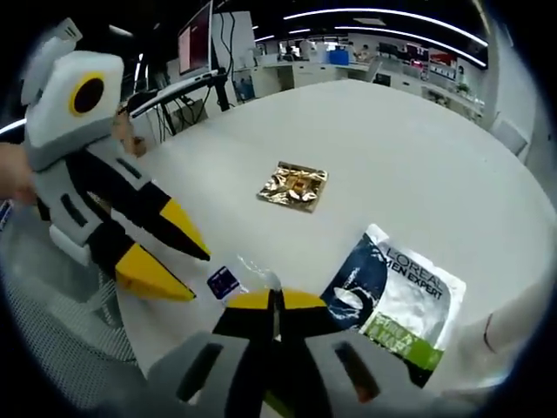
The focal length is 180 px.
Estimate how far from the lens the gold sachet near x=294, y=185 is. Its depth is about 20.1 centimeters.
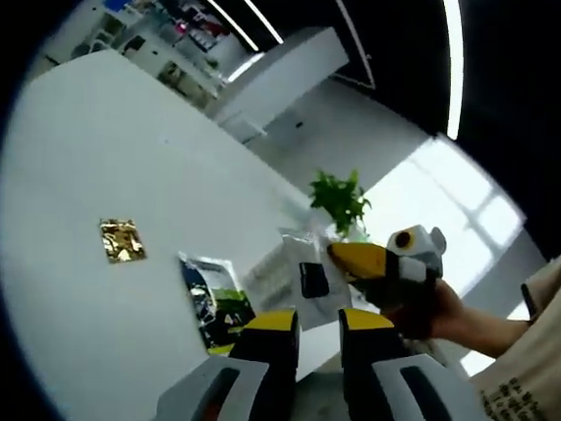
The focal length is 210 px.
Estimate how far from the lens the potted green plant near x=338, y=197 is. Its depth is about 107.7 centimeters.
